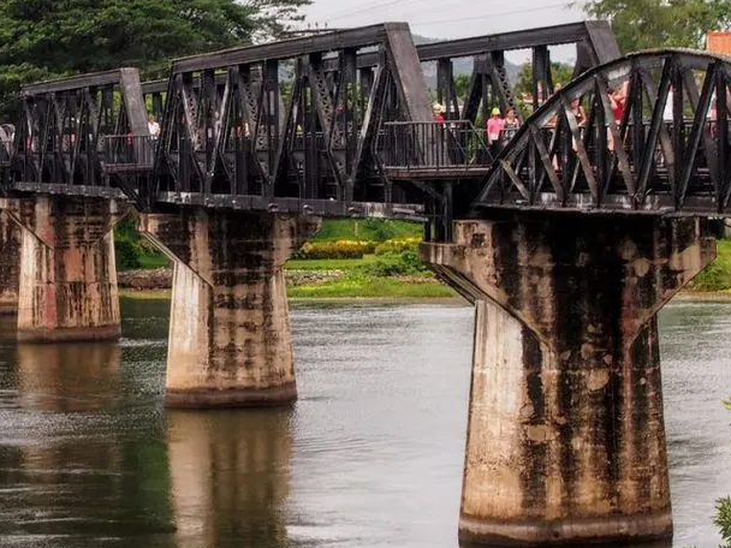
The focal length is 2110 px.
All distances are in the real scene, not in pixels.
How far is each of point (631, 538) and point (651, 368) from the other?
3.26m

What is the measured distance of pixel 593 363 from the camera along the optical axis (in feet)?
130

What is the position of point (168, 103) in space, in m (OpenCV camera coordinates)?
(-5.70, -4.93, 61.33)

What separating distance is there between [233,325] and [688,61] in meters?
29.9

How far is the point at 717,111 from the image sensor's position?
31937mm

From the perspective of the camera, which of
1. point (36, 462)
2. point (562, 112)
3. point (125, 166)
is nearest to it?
point (562, 112)

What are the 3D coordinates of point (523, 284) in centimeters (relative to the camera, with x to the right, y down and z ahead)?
(295, 19, 3947)

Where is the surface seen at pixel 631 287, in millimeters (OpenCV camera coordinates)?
(5028, 261, 39900)

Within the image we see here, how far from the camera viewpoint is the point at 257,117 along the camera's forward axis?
177 ft

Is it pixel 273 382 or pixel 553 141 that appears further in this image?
pixel 273 382

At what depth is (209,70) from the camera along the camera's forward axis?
191ft

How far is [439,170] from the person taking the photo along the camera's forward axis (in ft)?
130

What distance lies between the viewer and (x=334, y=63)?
5220 cm

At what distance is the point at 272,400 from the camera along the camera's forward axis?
202ft

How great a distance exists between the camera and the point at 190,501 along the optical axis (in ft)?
157

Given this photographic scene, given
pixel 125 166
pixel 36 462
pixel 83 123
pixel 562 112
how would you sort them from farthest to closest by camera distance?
1. pixel 83 123
2. pixel 125 166
3. pixel 36 462
4. pixel 562 112

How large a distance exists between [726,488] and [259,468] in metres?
12.2

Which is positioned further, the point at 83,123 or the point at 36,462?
the point at 83,123

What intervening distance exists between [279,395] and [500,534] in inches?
881

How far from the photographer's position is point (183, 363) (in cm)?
6134

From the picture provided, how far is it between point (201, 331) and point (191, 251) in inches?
90.7

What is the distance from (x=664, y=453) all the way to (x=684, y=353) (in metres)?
30.4

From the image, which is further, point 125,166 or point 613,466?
point 125,166
